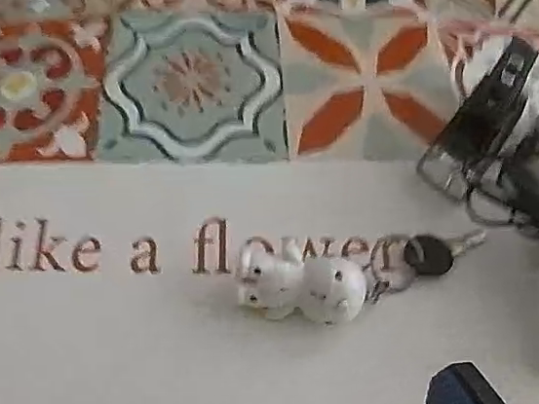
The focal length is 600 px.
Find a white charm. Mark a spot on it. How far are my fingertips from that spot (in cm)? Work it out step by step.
Where the fingertips would meet: pixel (182, 356), depth ≈ 13.1 cm
White charm: pixel (323, 287), depth ≈ 21.9 cm
Ahead = object depth - fingertip depth = 21.9 - 13.1 = 8.8 cm
Right of the fingertips ≈ 5.3 cm
Down from the fingertips ≈ -0.2 cm
Straight-line distance = √(ahead² + right² + down²) = √(8.8² + 5.3² + (-0.2)²) = 10.3 cm
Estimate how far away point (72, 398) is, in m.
0.229
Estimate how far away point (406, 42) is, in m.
0.310
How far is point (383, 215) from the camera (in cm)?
25.9
